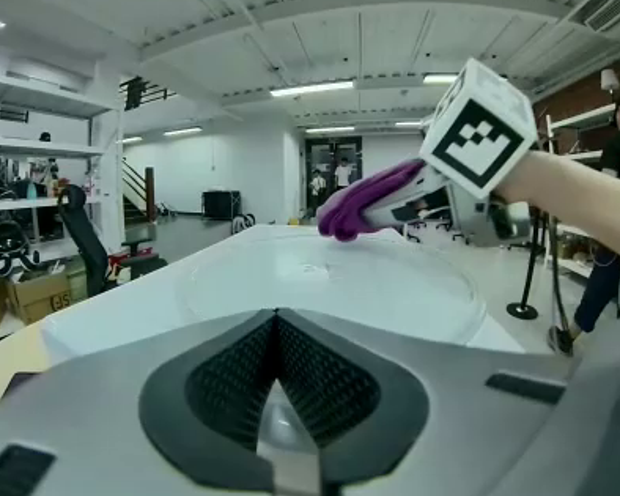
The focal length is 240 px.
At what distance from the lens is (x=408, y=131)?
478.8 centimetres

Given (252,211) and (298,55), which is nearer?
(298,55)

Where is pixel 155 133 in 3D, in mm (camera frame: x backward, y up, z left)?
(-4522, 2673, 3731)

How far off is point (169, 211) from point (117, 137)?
12.556 ft

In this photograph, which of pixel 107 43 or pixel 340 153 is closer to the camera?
pixel 107 43

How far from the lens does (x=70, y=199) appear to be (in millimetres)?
1017

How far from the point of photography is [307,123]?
4.629 m

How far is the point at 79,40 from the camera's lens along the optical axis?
1.110m

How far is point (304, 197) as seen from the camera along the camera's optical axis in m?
5.396

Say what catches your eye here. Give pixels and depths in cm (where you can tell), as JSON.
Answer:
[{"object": "wide disc", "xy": [321, 281]}, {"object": "cloth", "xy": [365, 203], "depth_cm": 28.3}]

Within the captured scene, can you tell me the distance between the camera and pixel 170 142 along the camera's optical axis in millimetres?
4579

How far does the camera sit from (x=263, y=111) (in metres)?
4.248

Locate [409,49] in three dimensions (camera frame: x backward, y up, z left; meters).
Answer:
(-2.421, 2.540, -1.455)

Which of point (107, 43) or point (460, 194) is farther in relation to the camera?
point (107, 43)

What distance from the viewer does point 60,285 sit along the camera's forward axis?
1250mm

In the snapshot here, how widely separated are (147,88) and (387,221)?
6.267 m

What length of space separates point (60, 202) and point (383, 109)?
548.7cm

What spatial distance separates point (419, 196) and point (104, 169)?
268.4 centimetres
